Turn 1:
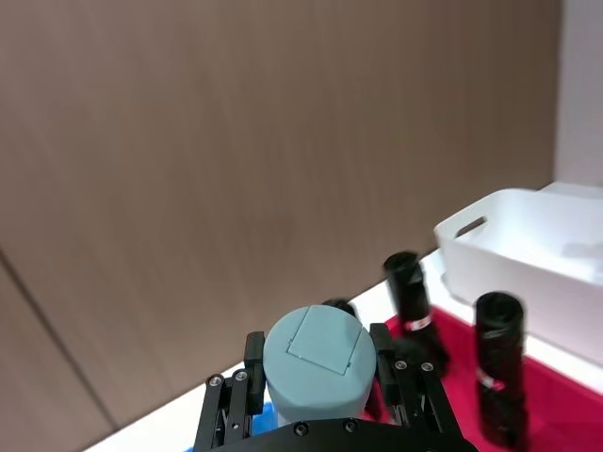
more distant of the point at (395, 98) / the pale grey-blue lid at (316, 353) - the point at (395, 98)
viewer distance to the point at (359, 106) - 56 cm
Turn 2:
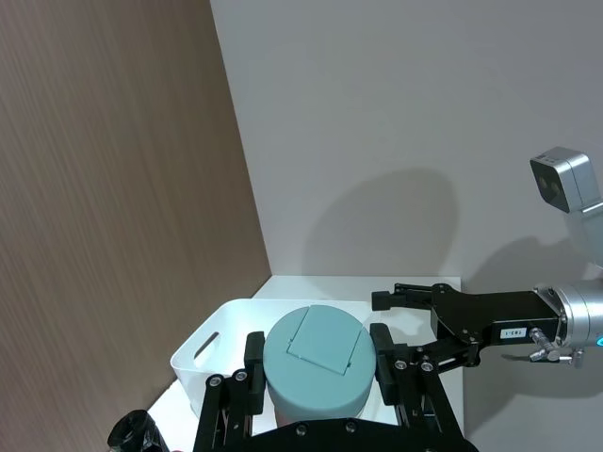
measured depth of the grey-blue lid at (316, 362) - 16 cm
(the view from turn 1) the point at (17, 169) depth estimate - 37 cm
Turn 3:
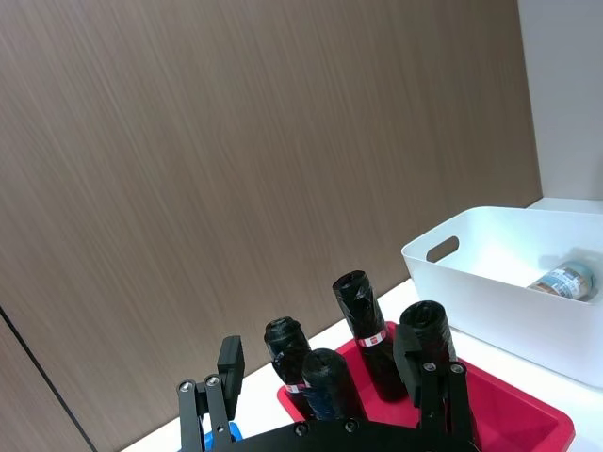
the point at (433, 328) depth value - 31 cm
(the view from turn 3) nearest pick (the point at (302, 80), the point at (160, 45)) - the point at (160, 45)
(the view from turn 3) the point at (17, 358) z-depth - 45 cm
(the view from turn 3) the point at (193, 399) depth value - 15 cm
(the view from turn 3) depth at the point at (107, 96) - 47 cm
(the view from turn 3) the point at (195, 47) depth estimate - 50 cm
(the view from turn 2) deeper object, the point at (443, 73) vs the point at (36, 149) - the point at (443, 73)
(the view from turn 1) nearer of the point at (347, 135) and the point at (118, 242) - the point at (118, 242)
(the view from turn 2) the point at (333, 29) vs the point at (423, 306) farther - the point at (333, 29)
